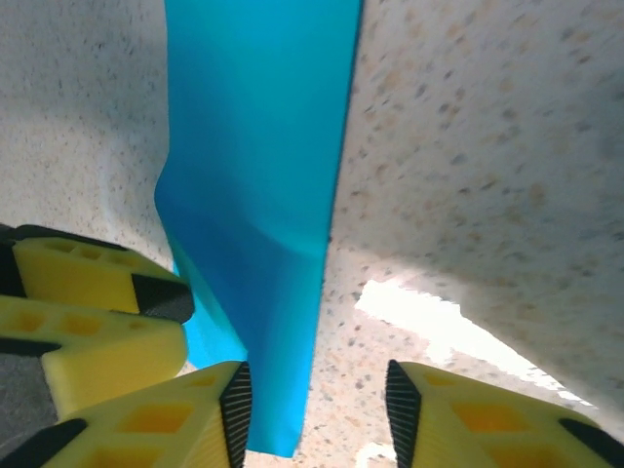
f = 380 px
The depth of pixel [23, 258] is 13.1 centimeters.
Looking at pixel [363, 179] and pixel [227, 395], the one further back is pixel [363, 179].
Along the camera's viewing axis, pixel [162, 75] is 16.8 centimeters out.
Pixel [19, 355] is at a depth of 8.4 centimeters.
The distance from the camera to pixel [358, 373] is 13.6 centimeters.
